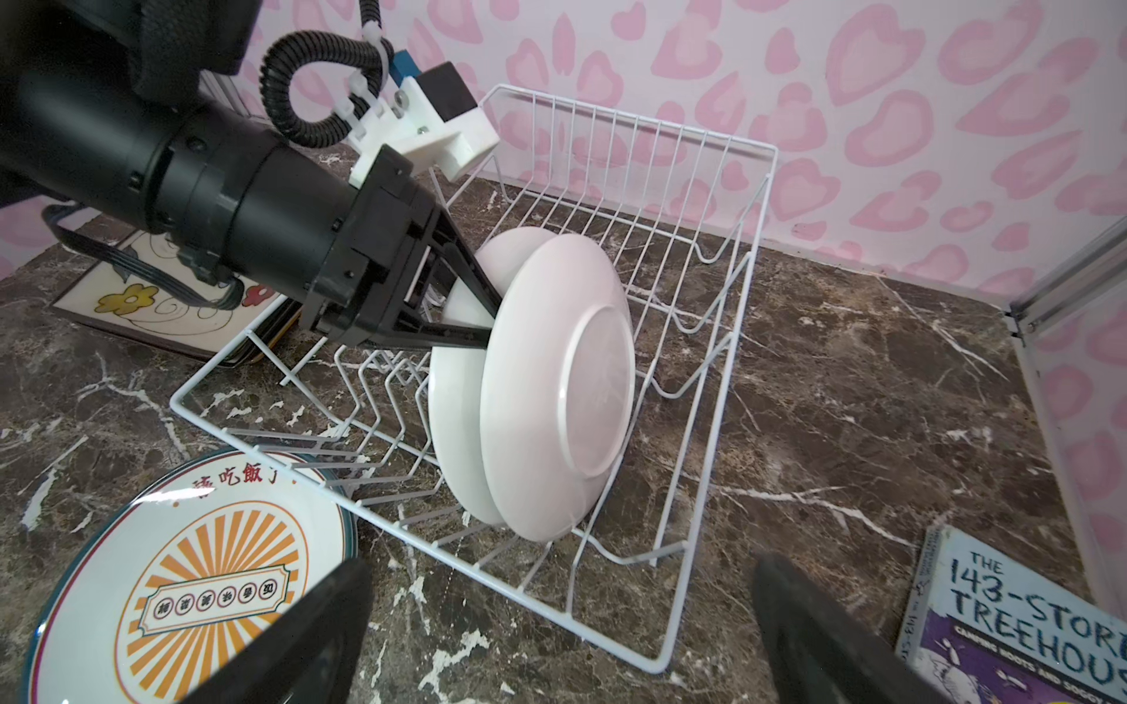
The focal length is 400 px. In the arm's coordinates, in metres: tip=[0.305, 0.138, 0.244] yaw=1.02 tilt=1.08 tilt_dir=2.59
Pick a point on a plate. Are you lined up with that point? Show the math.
Plate: at (454, 427)
Spot straight below the gripper: (559, 625)
Offset right in the picture ≈ -0.055 m
Offset up in the picture ≈ 0.078 m
Picture right, in the arm's axes = (cos(yaw), sin(yaw)) = (cos(1.02), sin(1.02)) = (0.523, 0.852)
Picture up, in the arm's axes = (-sin(yaw), cos(yaw)) = (-0.852, 0.523)
Move = offset right × picture right + offset up × picture up = -0.055 × (0.523, 0.852) + 0.078 × (-0.852, 0.523) = (-0.095, -0.006) m
Goal = tip + move = (0.305, 0.138) + (-0.095, -0.006) = (0.210, 0.132) m
Length of the move = √((-0.095)² + (-0.006)²) = 0.095 m
Lined up (within 0.02 m)? 0.095 ≥ 0.02, so no
